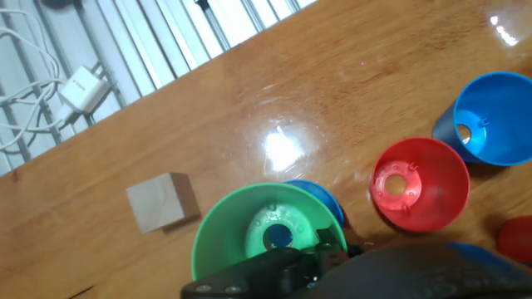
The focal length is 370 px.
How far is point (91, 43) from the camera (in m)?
0.457
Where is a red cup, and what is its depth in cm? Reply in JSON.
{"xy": [420, 159], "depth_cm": 36.6}
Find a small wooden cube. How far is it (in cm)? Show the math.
Location: (163, 203)
Opposite edges: (133, 210), (192, 190)
Span in the image = √((192 - 133)² + (210 - 190)²) = 62 px
Real span ≈ 6.4 cm
Distance from the camera = focal length × real span / span in the image = 370 × 6.4 / 62 = 38.2 cm
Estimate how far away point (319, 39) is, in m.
0.420
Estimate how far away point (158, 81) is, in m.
0.441
